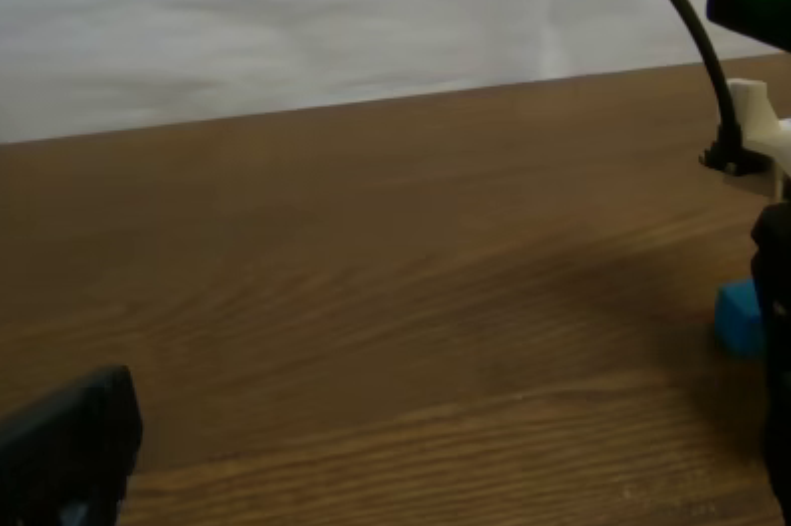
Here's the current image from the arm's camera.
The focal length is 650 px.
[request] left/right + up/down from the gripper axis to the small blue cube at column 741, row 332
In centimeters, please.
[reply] 14.2 right, 15.0 down
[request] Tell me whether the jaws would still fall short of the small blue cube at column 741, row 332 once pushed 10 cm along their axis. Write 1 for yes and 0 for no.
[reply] 1
